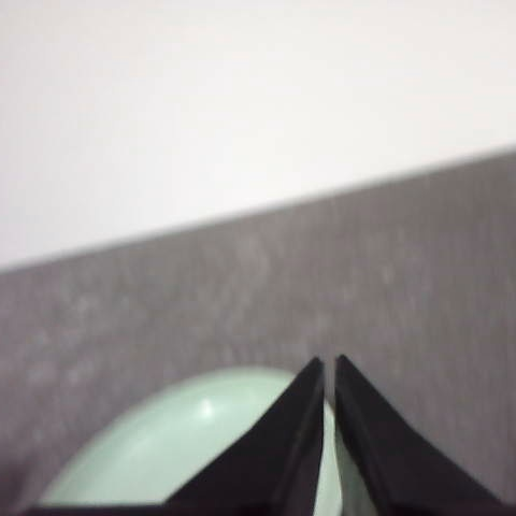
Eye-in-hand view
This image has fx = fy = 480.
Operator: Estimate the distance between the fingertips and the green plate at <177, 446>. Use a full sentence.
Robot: The distance from the fingertips to the green plate at <177, 446> is 10.6in.
